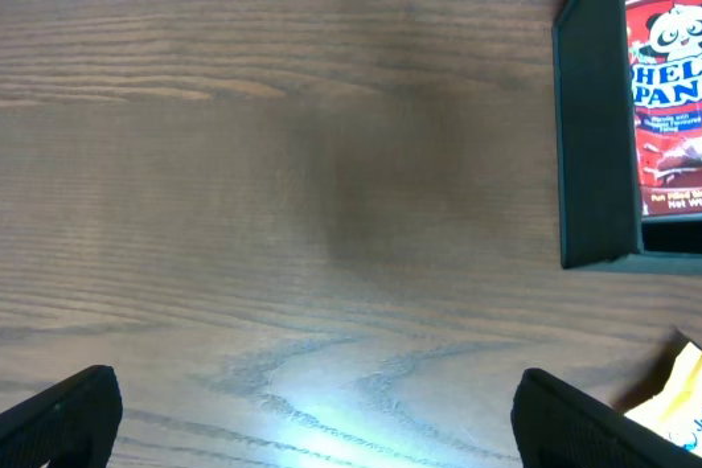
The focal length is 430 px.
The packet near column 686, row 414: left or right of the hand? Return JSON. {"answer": "right"}
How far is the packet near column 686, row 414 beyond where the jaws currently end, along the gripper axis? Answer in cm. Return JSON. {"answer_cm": 10.7}
